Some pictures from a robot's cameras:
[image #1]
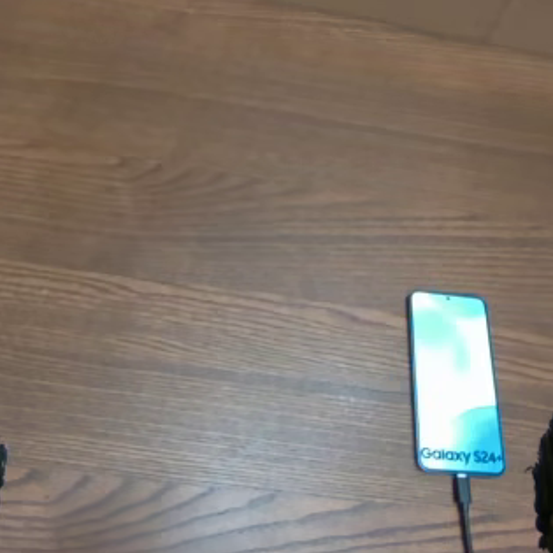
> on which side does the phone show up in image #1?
Right
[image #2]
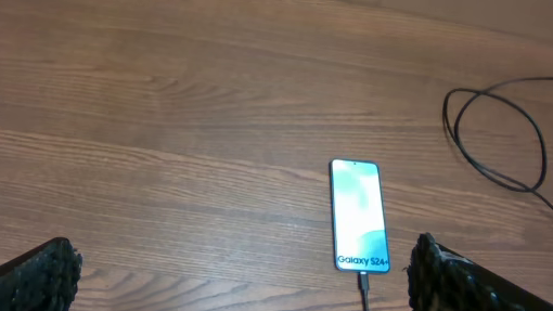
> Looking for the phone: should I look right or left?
Right
